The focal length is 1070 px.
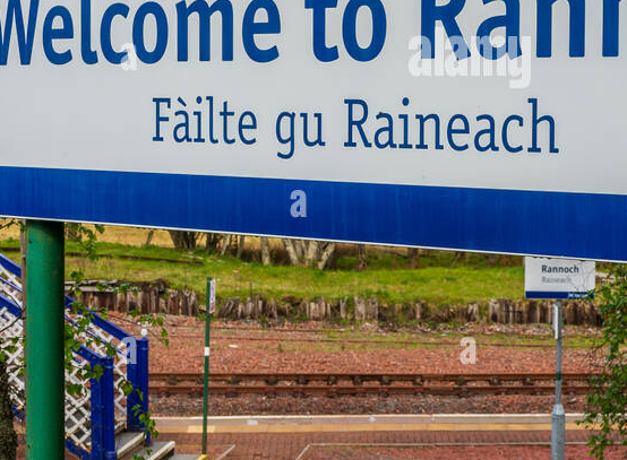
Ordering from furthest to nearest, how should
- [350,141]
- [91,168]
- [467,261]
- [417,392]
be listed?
[467,261] → [417,392] → [91,168] → [350,141]

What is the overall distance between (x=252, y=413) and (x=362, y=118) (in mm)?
18067

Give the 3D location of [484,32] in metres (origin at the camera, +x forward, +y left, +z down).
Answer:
(2.91, -0.47, -0.55)

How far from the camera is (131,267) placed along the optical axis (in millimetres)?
35030

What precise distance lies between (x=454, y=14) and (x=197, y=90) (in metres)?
0.98

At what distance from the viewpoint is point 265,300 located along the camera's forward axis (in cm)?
2962

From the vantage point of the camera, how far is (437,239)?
9.93 feet

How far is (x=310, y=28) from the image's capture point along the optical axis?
3.28m

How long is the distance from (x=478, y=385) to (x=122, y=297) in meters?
11.0

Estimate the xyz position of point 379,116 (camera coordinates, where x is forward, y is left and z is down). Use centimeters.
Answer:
(313, -19, -33)

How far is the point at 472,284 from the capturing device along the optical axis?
3165 centimetres

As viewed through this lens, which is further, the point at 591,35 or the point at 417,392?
the point at 417,392

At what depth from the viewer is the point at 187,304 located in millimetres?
29166

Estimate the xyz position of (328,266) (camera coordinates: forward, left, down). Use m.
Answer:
(35.26, -0.53, 1.15)

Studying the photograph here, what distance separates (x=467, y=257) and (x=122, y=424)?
18747 mm

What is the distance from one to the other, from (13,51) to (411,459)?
15.0 m

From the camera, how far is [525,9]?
2.82 m

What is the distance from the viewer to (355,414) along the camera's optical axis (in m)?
20.7

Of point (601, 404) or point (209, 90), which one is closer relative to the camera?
point (209, 90)

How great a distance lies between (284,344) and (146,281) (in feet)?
23.6

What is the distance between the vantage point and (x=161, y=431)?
1953 cm

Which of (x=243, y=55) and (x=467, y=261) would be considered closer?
(x=243, y=55)

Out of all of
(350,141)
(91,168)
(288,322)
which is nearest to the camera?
(350,141)
